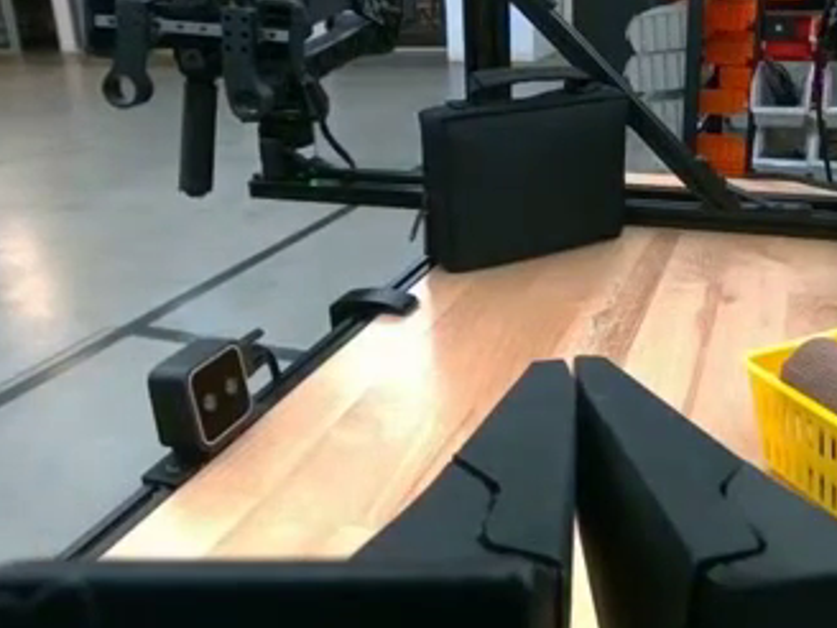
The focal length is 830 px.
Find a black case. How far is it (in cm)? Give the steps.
Pixel: (524, 157)
Edge pixels: (517, 99), (538, 254)
Size in pixels = sqrt((538 - 517)^2 + (254 - 99)^2) = 156 px
Actual size: about 13.4 cm
Depth = focal length * actual size / size in pixels = 830 * 13.4 / 156 = 71.3 cm
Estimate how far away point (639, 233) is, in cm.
76.3
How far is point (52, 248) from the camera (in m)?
2.953
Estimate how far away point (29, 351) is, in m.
2.221
